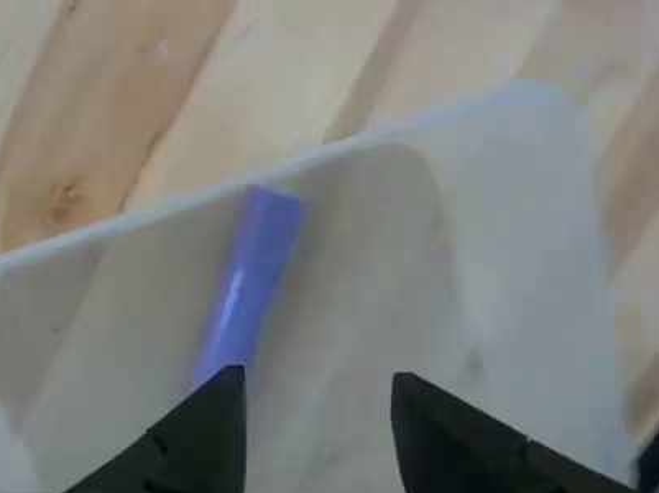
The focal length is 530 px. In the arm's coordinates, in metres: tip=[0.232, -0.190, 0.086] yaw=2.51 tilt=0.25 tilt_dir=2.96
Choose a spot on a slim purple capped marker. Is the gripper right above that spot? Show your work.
Slim purple capped marker: at (247, 283)
Going straight down, the gripper lands at: (255, 302)
Error right in the picture ~ -0.003 m
Error up in the picture ~ 0.006 m
Picture right, in the arm's axes = (cos(yaw), sin(yaw)) = (cos(2.51), sin(2.51)) = (-0.807, 0.590)
Picture up, in the arm's axes = (-sin(yaw), cos(yaw)) = (-0.590, -0.807)
Move = error right * picture right + error up * picture up = -0.003 * (-0.807, 0.590) + 0.006 * (-0.590, -0.807) = (-0.001, -0.007) m
New position = tip + move = (0.232, -0.190) + (-0.001, -0.007) = (0.231, -0.197) m
Length of the move = sqrt((-0.001)**2 + (-0.007)**2) = 0.007 m
Lined up (within 0.02 m)? 0.007 < 0.02, so yes
